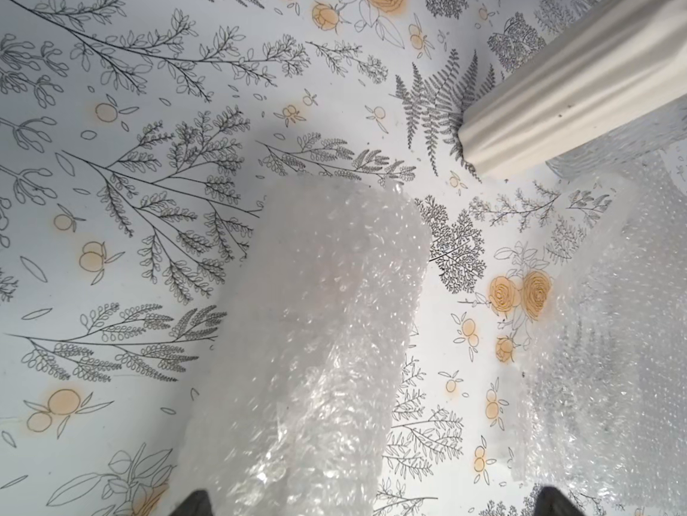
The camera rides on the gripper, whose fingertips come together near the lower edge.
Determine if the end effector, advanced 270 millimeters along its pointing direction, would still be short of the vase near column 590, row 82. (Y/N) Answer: N
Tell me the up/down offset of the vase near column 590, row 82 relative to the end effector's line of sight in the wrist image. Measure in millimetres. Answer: 78 millimeters up
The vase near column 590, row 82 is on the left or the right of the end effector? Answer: Right
